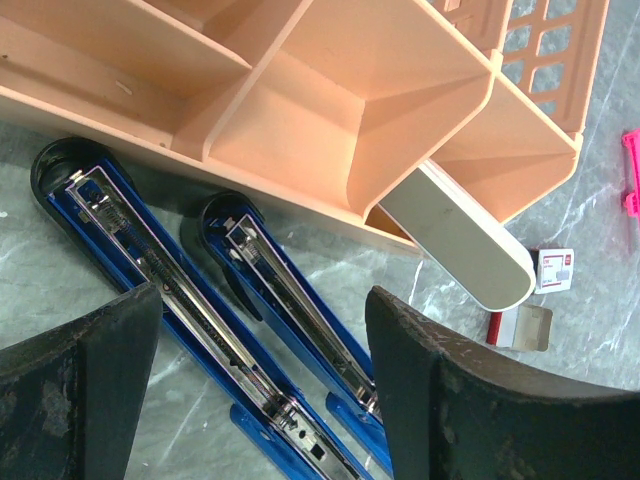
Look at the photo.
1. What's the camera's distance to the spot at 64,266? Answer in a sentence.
The range from the camera to the spot at 64,266 is 5.9 inches.
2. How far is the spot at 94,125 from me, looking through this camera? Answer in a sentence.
The distance from the camera to the spot at 94,125 is 4.6 inches.
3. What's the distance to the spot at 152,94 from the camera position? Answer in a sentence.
The depth at the spot at 152,94 is 6.1 inches.
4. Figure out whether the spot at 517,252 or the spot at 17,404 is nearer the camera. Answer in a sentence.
In the comparison between the spot at 17,404 and the spot at 517,252, the closer to the camera is the spot at 17,404.
